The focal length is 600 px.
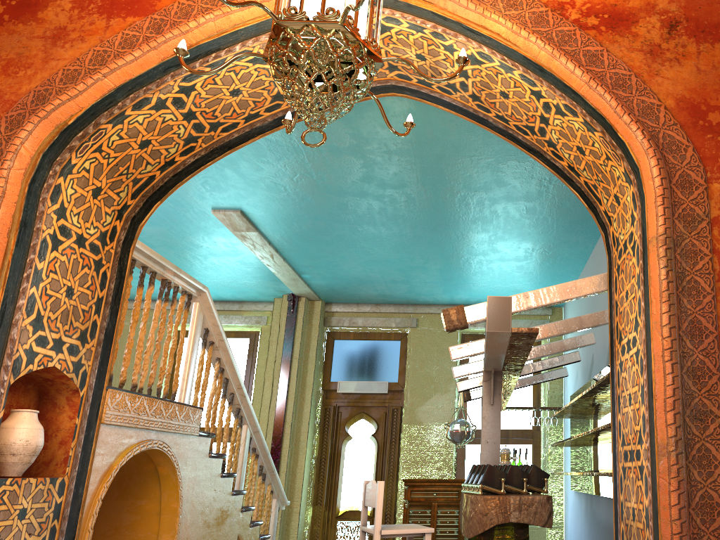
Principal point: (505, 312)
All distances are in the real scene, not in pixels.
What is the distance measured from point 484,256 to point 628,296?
5025mm

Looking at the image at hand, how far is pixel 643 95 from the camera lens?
3665mm

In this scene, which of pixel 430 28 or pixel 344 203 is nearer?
pixel 430 28

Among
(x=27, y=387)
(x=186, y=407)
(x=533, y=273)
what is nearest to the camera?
(x=27, y=387)

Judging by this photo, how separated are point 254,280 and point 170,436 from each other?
5.17 metres

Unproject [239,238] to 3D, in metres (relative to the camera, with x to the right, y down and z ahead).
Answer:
(-3.55, -1.00, 7.99)

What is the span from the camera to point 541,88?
156 inches

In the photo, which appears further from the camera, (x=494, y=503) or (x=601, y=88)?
(x=494, y=503)

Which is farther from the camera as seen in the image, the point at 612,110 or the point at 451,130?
the point at 451,130

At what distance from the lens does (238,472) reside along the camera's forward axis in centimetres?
688

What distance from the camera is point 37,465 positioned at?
3.83 meters

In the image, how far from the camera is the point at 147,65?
3595 mm

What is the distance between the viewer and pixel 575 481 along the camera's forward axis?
9.02m

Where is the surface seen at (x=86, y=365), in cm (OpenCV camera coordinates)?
(-278, 35, 399)

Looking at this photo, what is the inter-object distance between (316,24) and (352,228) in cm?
550

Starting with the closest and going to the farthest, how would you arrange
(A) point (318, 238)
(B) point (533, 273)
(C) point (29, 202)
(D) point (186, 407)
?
(C) point (29, 202) < (D) point (186, 407) < (A) point (318, 238) < (B) point (533, 273)

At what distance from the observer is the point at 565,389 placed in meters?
10.8

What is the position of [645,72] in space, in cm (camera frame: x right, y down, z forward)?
(85, -150, 372)

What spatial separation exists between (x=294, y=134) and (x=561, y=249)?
4.05m

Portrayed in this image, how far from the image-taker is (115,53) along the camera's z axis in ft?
11.8

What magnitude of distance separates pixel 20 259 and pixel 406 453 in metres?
7.82

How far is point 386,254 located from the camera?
870cm

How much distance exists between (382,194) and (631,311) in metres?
3.94
